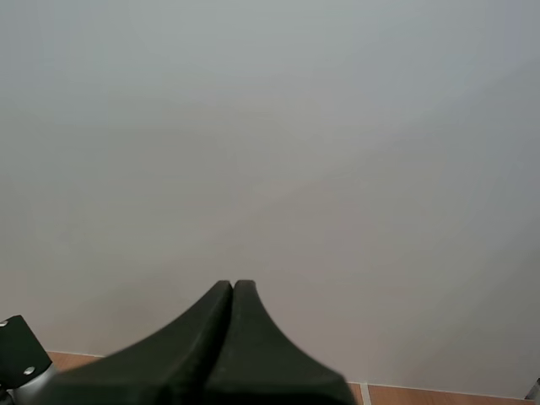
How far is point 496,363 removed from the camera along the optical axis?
0.482 metres

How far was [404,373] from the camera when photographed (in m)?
0.504

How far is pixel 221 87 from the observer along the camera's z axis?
0.322 meters

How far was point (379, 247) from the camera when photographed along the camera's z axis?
1.308ft

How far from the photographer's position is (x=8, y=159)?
1.231 ft

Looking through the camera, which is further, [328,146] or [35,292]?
[35,292]

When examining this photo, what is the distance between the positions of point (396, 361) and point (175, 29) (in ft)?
1.717

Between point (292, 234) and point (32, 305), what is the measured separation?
41.2 cm

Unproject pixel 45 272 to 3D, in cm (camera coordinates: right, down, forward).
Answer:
(-31.8, 9.3, 45.4)

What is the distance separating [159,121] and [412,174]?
27.6 centimetres

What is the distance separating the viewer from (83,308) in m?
0.482

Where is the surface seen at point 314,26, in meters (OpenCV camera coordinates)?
(0.038, -0.161, 0.291)

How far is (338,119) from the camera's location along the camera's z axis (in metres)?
0.329

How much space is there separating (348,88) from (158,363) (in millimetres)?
308

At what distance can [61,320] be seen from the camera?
0.497 m

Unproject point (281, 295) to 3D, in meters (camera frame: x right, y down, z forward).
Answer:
(0.013, 0.123, 0.446)

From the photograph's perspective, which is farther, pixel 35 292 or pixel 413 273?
pixel 35 292

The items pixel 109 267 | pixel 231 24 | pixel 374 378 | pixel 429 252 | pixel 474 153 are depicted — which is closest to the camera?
pixel 231 24

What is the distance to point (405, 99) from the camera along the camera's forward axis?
12.42 inches

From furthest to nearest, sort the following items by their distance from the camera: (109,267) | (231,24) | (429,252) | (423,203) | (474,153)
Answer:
(109,267), (429,252), (423,203), (474,153), (231,24)

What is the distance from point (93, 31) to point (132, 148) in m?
0.116

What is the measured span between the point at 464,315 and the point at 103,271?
0.498m
